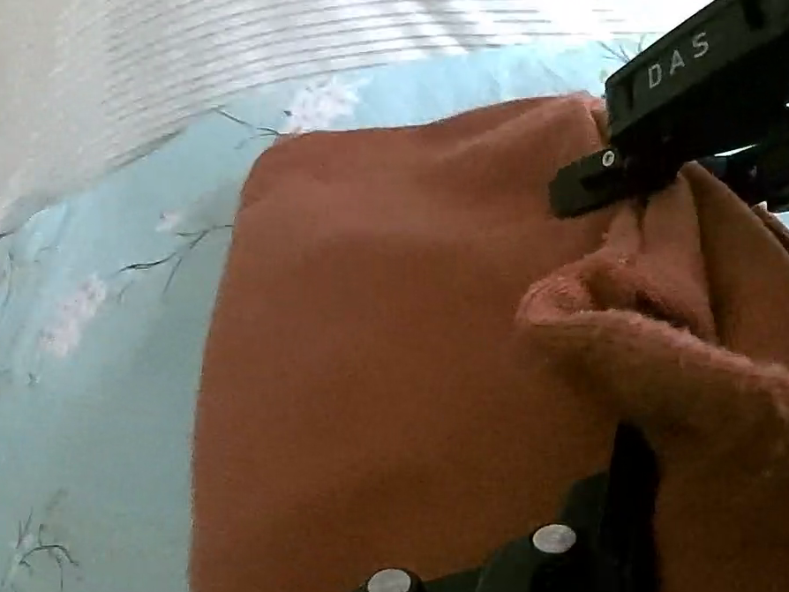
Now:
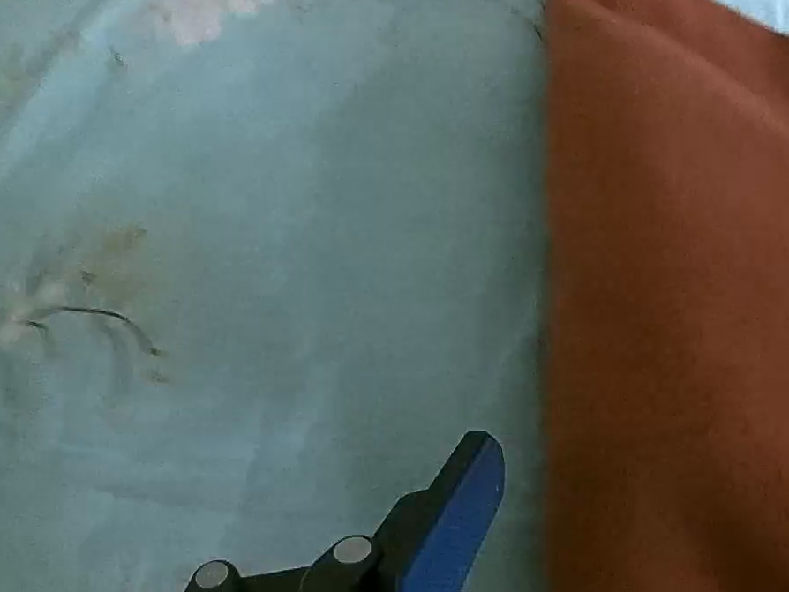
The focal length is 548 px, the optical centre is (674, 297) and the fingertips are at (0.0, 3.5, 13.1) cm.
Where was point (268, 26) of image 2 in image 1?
[102, 319]
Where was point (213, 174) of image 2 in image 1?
[84, 433]
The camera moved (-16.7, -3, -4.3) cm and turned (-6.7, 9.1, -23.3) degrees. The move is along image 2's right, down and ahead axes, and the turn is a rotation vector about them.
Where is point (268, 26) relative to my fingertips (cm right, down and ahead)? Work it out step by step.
In image 1: (102, 319)
Lens distortion: too large to triangulate
Estimated depth: about 17.1 cm
Right of the camera: about -18.0 cm
Down from the camera: about -12.0 cm
From the fingertips = (right, down, depth) - fingertips = (-18.0, -12.0, 17.1) - (0.0, 3.5, 13.1) = (-18.0, -15.5, 4.0) cm
Is that point where the fingertips would close? no
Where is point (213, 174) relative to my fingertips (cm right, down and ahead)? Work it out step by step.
In image 1: (84, 433)
Lens distortion: too large to triangulate
Estimated depth: about 14.0 cm
Right of the camera: about -16.5 cm
Down from the camera: about -4.4 cm
From the fingertips = (right, down, depth) - fingertips = (-16.5, -4.4, 14.0) - (0.0, 3.5, 13.1) = (-16.5, -7.9, 0.9) cm
Is that point where the fingertips would close? no
